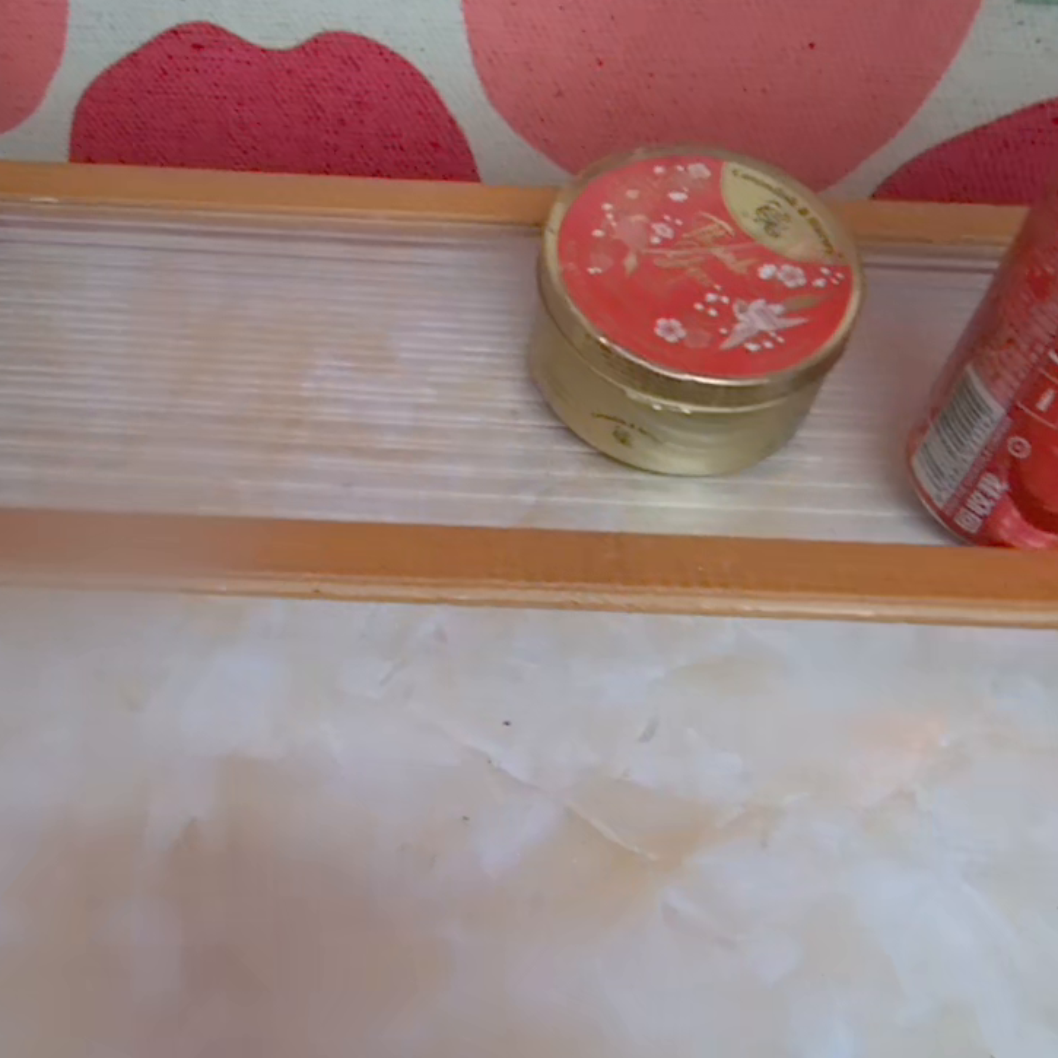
Determine whether the small yellow can seen at (698, 266) is narrower than 20 cm. Return JSON.
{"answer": true}
